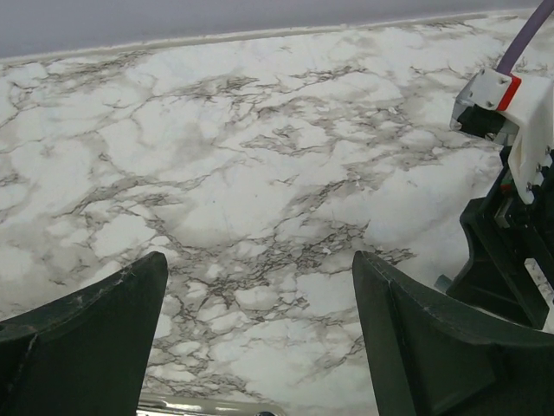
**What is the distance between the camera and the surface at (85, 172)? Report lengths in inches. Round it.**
approximately 16 inches

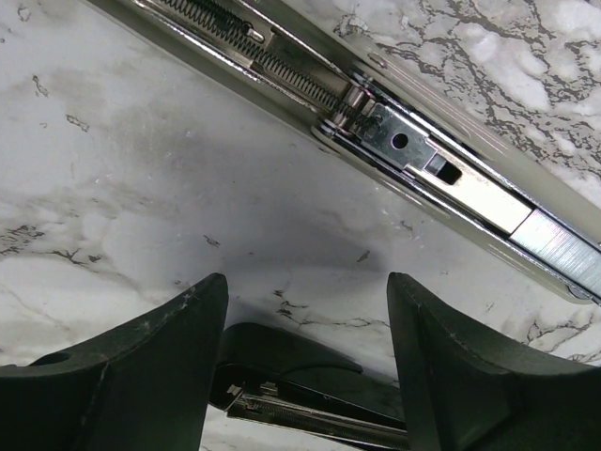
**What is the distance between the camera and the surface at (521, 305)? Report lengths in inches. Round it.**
approximately 7 inches

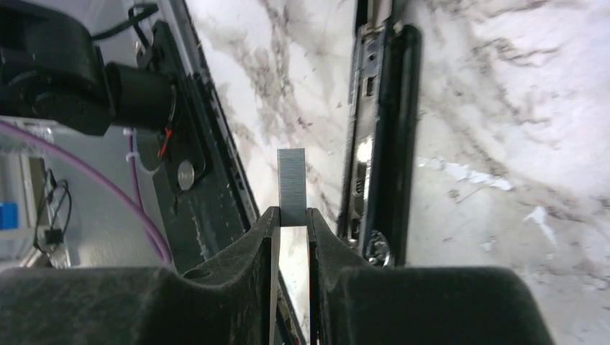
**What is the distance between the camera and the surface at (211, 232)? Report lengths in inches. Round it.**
approximately 12 inches

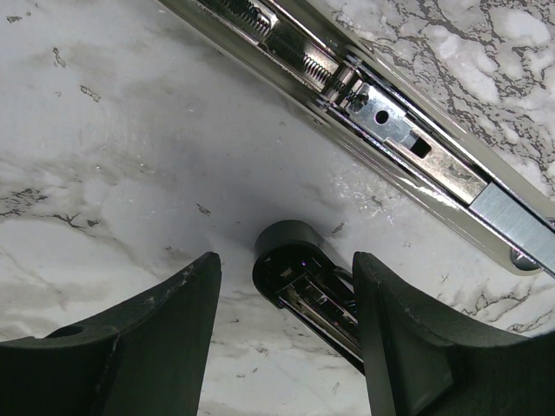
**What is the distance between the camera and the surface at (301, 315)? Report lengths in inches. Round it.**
approximately 5 inches

